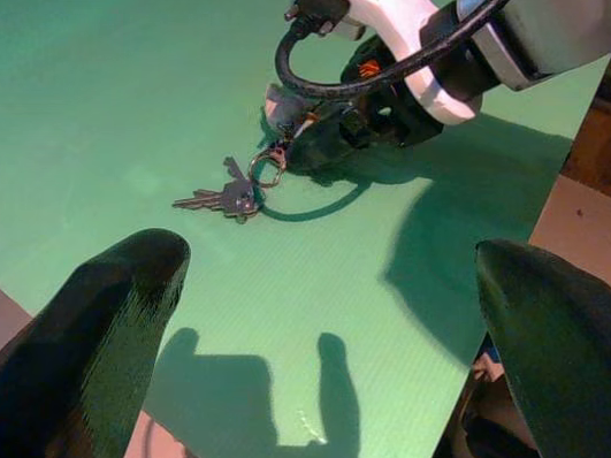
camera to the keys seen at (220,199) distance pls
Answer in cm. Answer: Approximately 25.9cm
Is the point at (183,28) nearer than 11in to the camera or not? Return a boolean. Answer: False
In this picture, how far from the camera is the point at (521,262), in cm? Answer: Approximately 8.6cm
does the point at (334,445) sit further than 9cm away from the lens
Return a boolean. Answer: True
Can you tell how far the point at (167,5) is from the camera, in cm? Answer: Approximately 37.2cm
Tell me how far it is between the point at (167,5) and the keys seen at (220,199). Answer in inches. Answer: Approximately 8.4in
